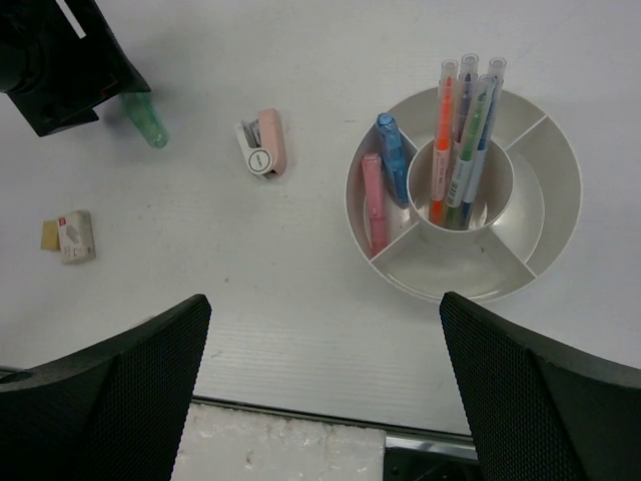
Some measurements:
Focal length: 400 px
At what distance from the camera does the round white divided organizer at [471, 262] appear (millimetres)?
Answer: 308
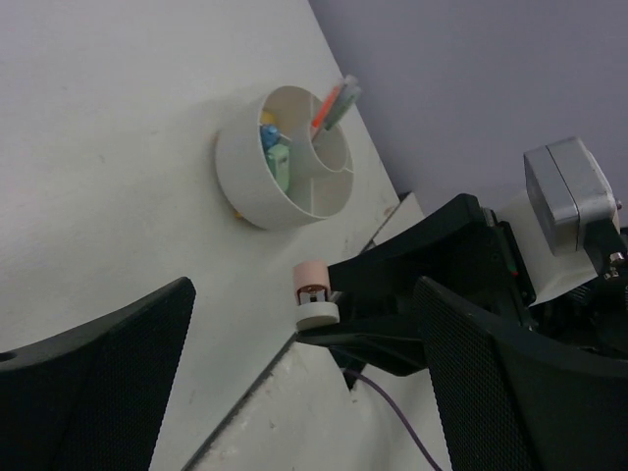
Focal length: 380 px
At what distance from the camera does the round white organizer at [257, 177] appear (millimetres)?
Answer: 368
